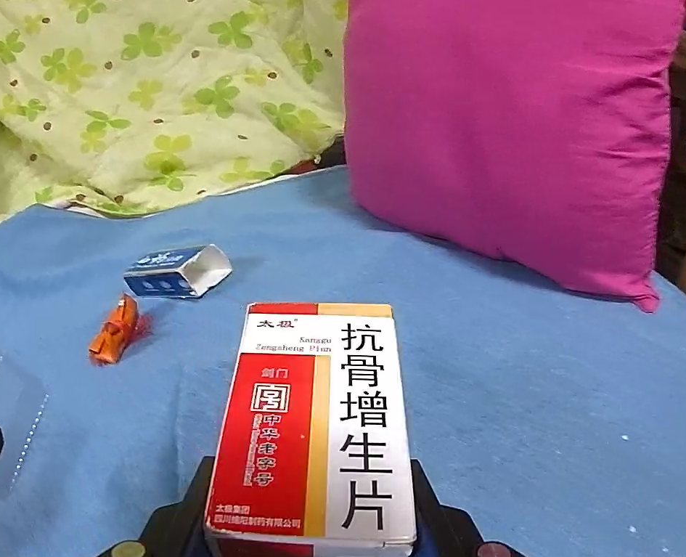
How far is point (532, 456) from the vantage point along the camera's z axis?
0.763 feet

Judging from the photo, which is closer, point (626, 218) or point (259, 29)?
point (626, 218)

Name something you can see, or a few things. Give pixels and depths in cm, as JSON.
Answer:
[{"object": "carton", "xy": [175, 271], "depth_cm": 38.9}, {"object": "blanket", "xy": [552, 419], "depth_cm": 25.4}, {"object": "wrapper", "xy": [117, 332], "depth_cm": 36.1}]

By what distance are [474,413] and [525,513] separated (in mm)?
76

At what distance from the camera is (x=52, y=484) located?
24.3 centimetres

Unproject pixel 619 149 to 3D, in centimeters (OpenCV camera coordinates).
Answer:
(20.1, -10.1, 27.1)

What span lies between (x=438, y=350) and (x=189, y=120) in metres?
0.759

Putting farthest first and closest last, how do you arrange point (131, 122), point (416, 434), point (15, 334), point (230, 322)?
point (131, 122) > point (15, 334) > point (230, 322) > point (416, 434)

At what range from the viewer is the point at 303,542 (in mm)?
80

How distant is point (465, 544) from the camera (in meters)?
0.076

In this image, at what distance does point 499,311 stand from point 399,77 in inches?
8.99

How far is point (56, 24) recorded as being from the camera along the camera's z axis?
748mm

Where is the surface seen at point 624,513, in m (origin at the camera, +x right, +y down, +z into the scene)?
(0.165, 0.124, 0.191)

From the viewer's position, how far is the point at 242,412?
0.107m

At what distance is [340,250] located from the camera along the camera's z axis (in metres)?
0.456

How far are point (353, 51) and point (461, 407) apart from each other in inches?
14.72

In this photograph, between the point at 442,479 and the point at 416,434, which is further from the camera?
the point at 416,434

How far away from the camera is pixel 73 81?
0.802 meters
